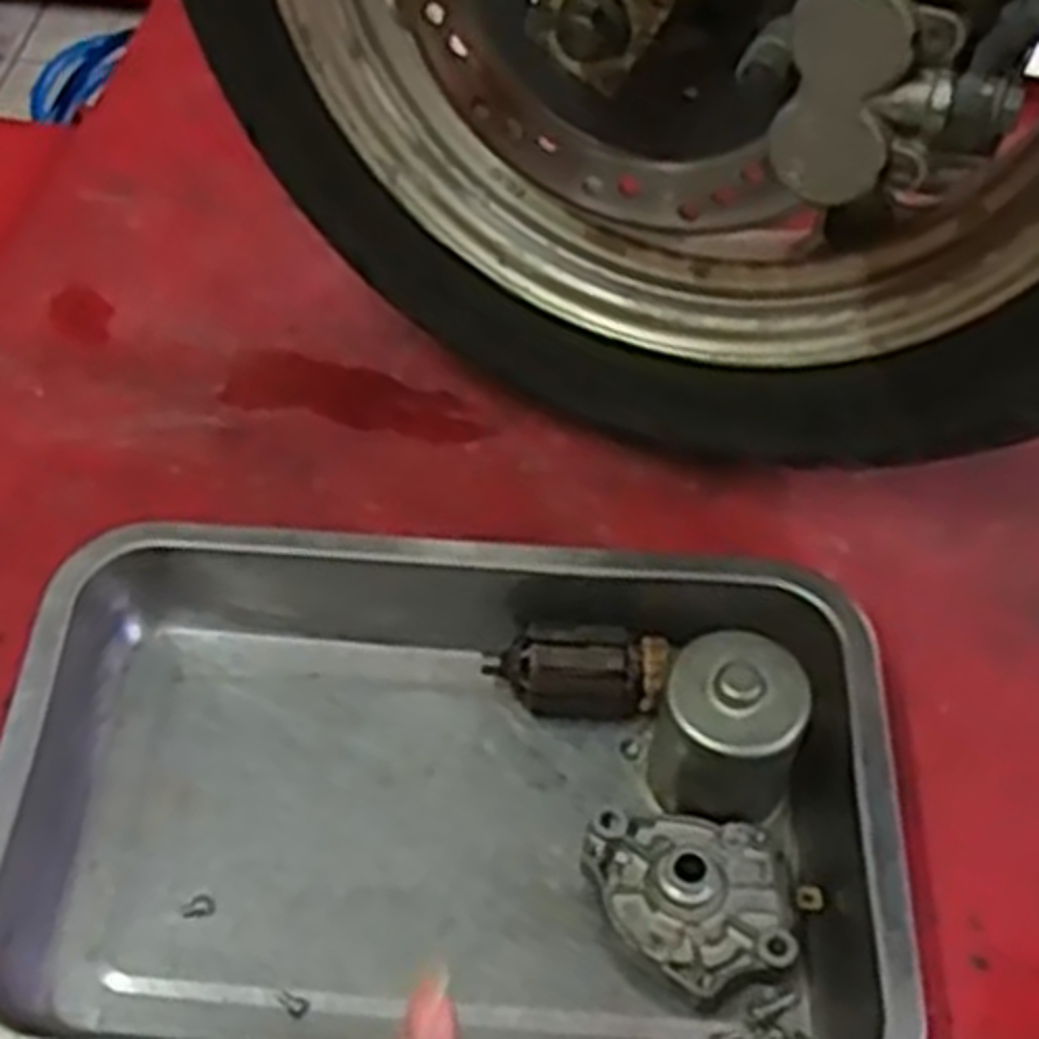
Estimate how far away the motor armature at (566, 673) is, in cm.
54.8
